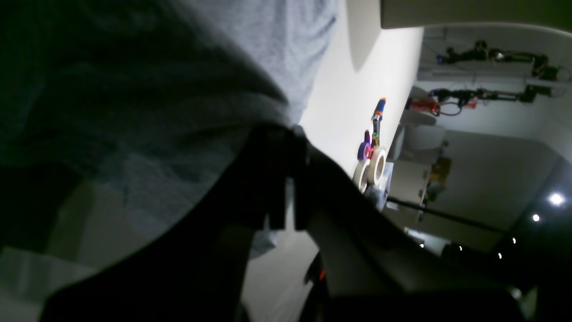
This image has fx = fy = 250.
- the depth at the spot at pixel (428, 140) in m?
= 3.77
- Is the spot at pixel (381, 172) nearer than 2 m to the camera or not? (yes/no)
= yes
- Depth to the spot at pixel (412, 178), please. Report lengths in m.
= 4.10
